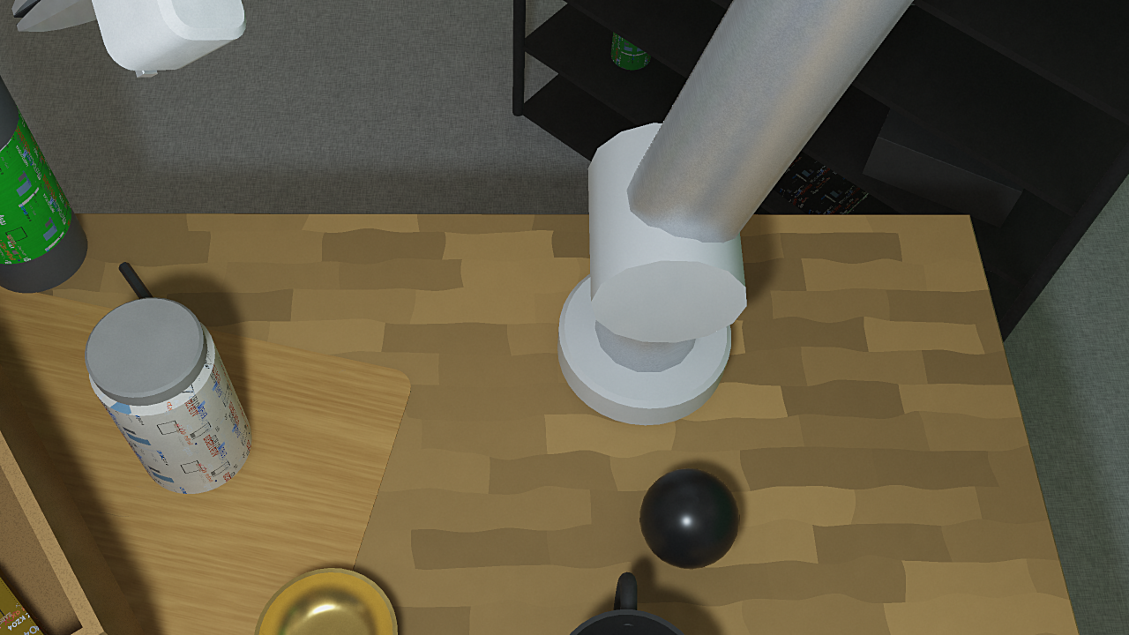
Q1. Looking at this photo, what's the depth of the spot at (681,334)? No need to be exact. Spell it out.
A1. Seventy-five centimetres.

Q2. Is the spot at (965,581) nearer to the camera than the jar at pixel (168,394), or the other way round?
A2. The jar at pixel (168,394).

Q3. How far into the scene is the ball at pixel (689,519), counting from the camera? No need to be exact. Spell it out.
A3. Seventy-four centimetres.

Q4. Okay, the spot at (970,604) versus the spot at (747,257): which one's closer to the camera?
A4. The spot at (970,604).

